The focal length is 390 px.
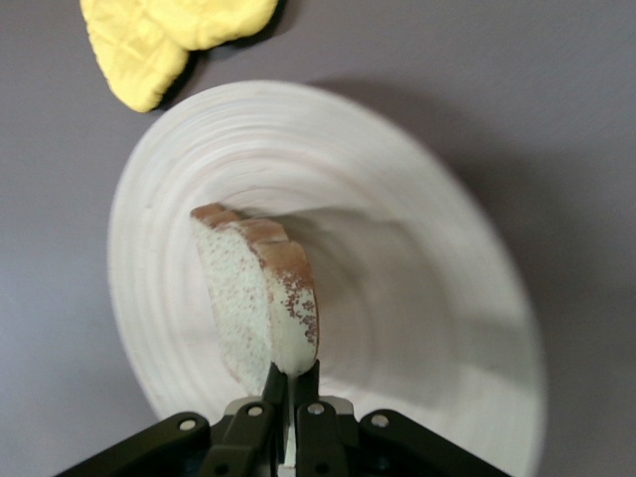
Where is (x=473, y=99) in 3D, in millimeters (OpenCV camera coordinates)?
(73, -67, 183)

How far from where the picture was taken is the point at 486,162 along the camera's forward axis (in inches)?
7.35

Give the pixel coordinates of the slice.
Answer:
(260, 298)

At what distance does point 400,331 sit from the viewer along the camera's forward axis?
8.93 inches

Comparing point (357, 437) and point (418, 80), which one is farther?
point (418, 80)

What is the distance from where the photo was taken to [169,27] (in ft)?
0.743

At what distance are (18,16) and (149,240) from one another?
283 mm

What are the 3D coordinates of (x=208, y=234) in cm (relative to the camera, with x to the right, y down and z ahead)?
(-6.5, -0.3, 22.2)

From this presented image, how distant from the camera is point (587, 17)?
154 mm

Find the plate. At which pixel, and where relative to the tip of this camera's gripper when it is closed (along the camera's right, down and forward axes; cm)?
[417, 298], offset (6.6, -2.7, 5.3)

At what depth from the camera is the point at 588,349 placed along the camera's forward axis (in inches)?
7.21

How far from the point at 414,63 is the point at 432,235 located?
0.286 feet

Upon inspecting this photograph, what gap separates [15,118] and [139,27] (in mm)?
260

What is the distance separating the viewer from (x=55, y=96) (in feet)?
1.207

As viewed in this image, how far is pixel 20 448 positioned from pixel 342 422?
81.6 centimetres

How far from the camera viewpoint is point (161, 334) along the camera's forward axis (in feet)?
1.000

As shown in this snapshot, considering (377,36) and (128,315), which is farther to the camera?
(128,315)

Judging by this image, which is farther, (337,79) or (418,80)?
(337,79)

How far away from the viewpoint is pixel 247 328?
19.7 cm
